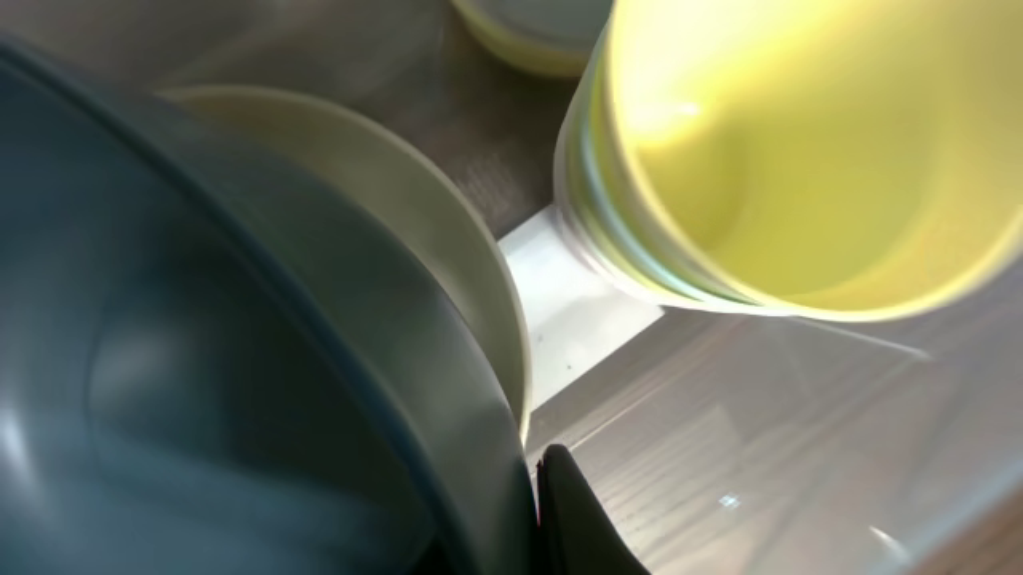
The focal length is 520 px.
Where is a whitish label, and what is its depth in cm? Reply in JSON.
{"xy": [584, 321], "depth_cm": 23.5}
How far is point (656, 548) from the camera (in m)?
0.238
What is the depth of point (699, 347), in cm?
24.0
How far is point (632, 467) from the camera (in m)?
0.238
